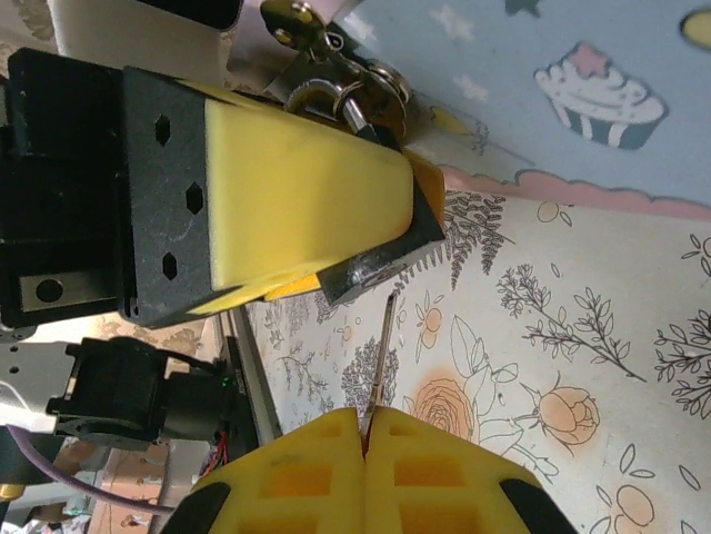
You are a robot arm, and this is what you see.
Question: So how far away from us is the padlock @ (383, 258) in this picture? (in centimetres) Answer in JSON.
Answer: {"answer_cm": 8.8}

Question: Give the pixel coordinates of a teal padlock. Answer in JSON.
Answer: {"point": null}

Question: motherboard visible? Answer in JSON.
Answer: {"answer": false}

